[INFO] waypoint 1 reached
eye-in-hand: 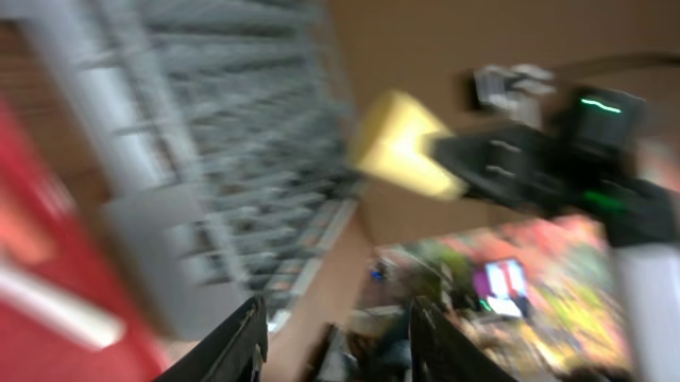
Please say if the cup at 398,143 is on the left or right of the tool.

Right

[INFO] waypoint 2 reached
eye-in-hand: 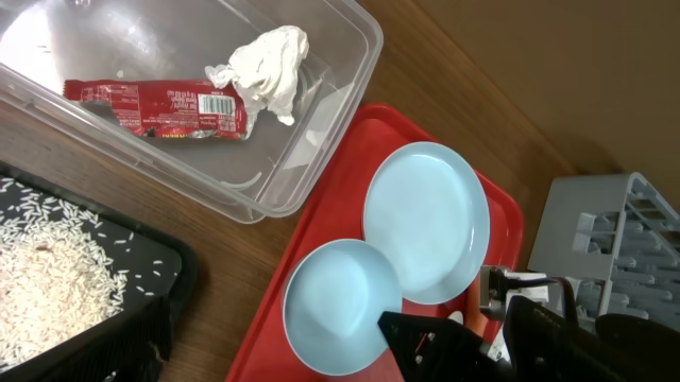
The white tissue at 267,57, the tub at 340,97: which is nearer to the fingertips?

The tub

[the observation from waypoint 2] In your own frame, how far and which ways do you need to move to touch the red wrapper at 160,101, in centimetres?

Left 14.5 cm, up 1.6 cm, forward 21.0 cm

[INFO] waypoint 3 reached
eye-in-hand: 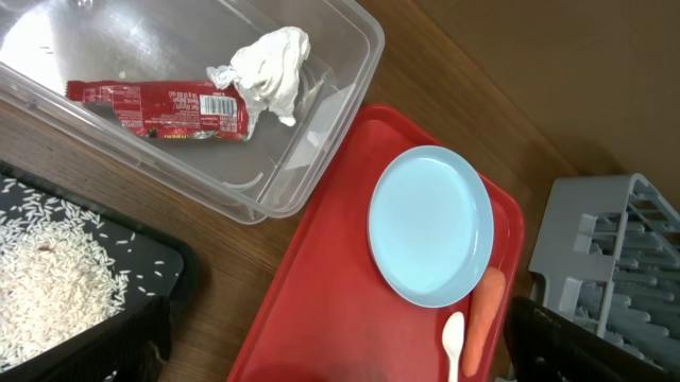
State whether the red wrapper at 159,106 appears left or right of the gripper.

Left

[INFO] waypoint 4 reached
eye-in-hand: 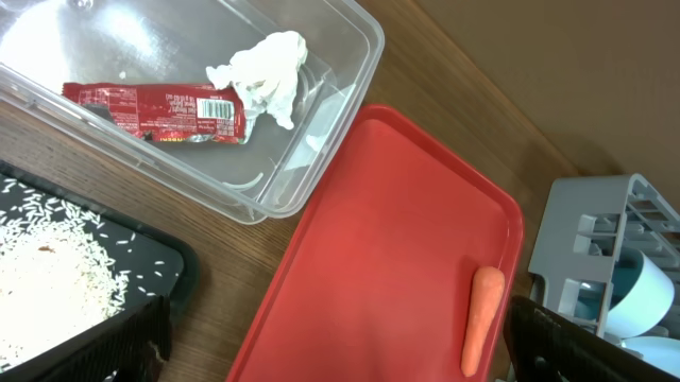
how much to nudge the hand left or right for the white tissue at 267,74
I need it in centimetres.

Left 6.4 cm

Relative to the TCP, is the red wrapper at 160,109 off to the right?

No

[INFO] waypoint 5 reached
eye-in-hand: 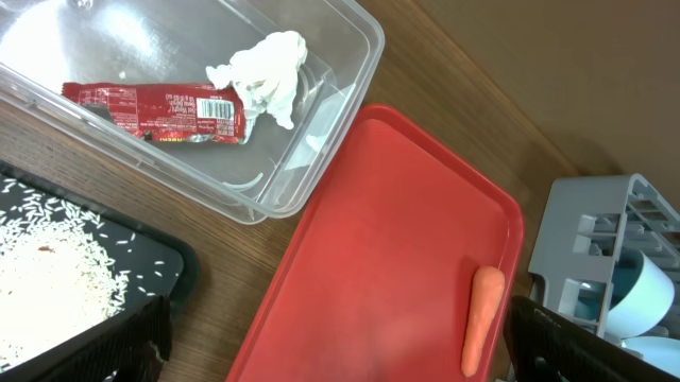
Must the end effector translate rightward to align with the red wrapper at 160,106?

No

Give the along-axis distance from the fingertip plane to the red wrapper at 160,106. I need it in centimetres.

20.6 cm

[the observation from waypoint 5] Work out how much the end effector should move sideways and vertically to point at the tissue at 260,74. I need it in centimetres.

Left 6.9 cm, up 3.2 cm

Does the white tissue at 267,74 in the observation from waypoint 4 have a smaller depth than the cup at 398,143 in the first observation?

No

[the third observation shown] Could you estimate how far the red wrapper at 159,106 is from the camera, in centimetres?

27.6 cm

